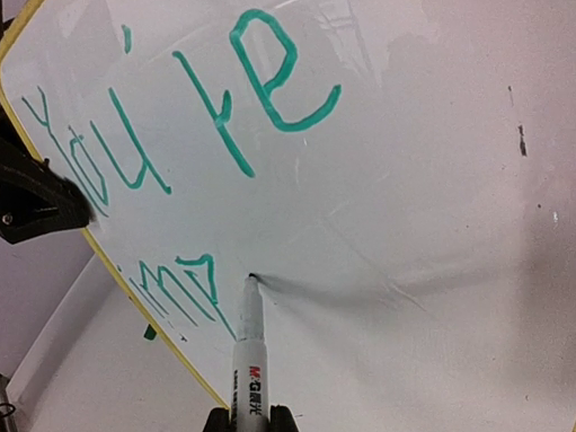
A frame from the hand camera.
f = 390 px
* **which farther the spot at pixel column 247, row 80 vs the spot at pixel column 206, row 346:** The spot at pixel column 206, row 346
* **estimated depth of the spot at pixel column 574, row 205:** 8 cm
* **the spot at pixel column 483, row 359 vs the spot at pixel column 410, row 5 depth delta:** 5 cm
